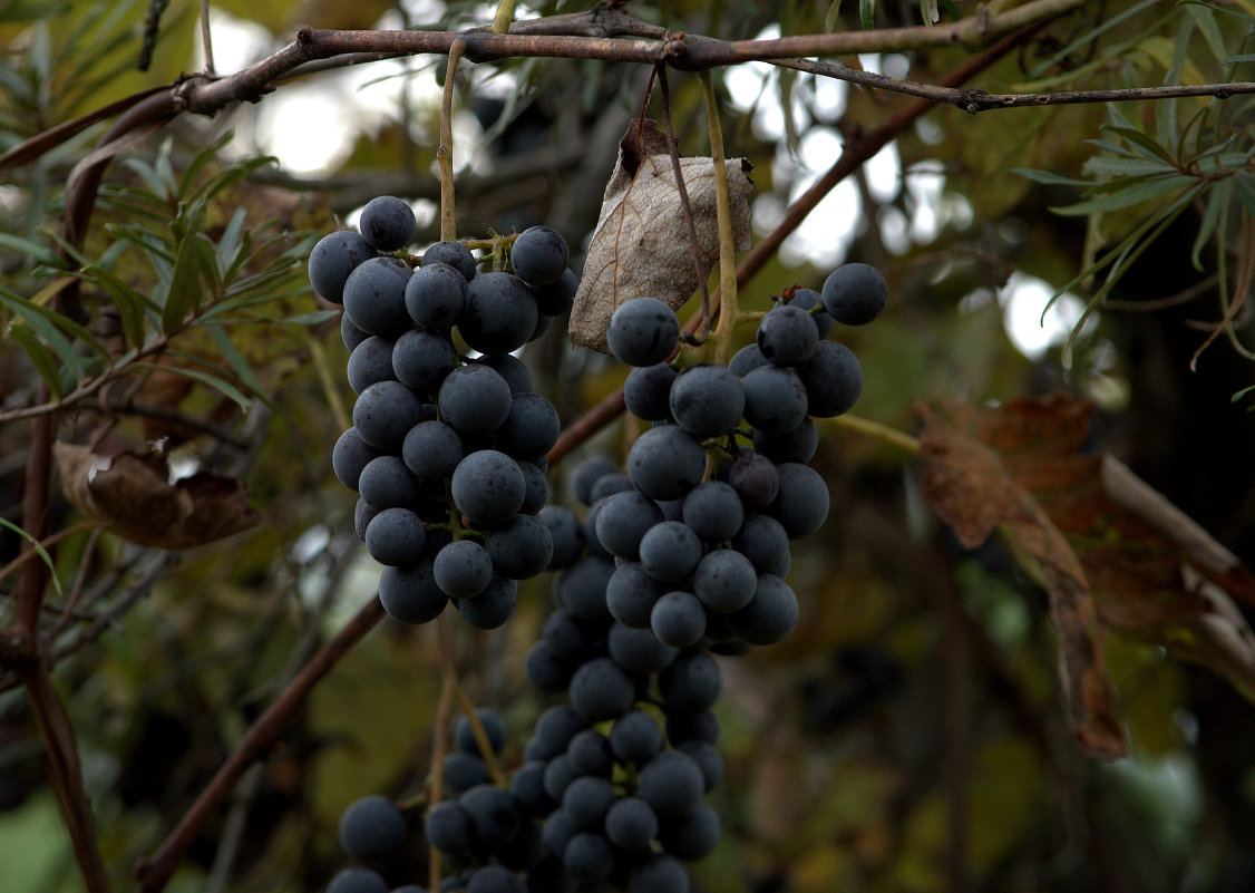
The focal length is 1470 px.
Let's figure out how wide the single grape @ (378, 297) is. [inches]
0.5 inches
Which is bigger in real life, the grape cluster @ (445, 410) or the thin twig @ (684, 199)?
the grape cluster
What's the span of the green stem @ (723, 227) along its longest direction, in inches?
2.0 inches
Tell me the distance from the viewpoint to the grape cluster @ (445, 410). [inches]
10.0 inches
